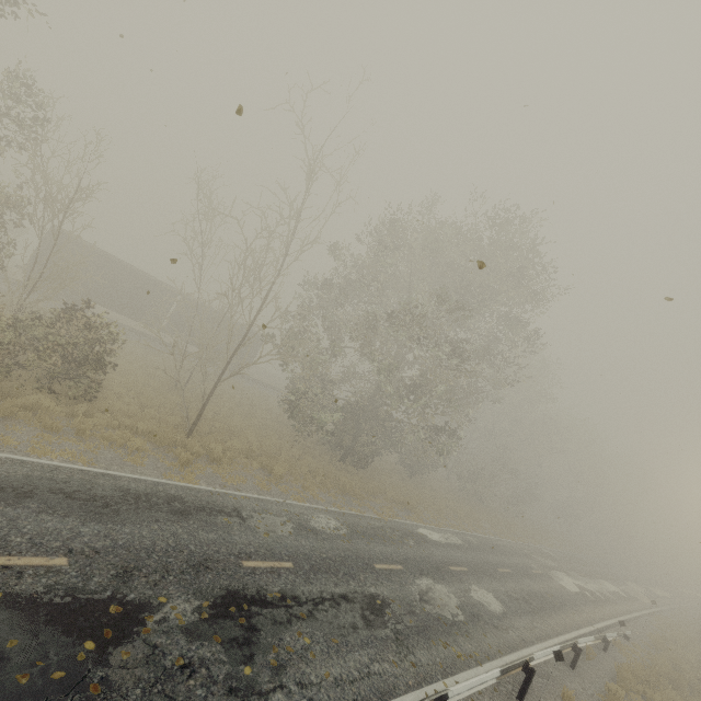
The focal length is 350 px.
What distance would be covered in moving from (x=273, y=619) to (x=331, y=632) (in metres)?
1.43

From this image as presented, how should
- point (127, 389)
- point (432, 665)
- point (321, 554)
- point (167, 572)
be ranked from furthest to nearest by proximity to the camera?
1. point (127, 389)
2. point (321, 554)
3. point (432, 665)
4. point (167, 572)

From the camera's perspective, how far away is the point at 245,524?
399 inches

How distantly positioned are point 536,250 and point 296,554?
65.6ft

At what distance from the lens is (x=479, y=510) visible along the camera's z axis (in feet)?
106

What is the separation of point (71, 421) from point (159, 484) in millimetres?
3672

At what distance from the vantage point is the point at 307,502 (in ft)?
47.9

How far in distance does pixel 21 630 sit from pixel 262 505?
747cm

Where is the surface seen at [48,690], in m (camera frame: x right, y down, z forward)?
(-3.69, 4.15, 4.28)

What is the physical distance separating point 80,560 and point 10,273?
33.9m

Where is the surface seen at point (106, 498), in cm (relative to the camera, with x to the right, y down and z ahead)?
(-570, 347, 820)

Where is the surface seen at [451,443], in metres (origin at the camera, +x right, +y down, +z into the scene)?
(6.12, 5.59, 21.17)

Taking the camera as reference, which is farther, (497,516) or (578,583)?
(497,516)

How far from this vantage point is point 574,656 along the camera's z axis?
12.2 metres

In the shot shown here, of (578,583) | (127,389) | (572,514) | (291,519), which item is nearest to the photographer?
(291,519)

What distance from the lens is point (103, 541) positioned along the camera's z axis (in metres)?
6.86

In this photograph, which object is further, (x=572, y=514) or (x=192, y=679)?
(x=572, y=514)

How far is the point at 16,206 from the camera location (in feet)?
44.3

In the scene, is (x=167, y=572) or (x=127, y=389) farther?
(x=127, y=389)

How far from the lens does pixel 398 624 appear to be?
9.16 meters
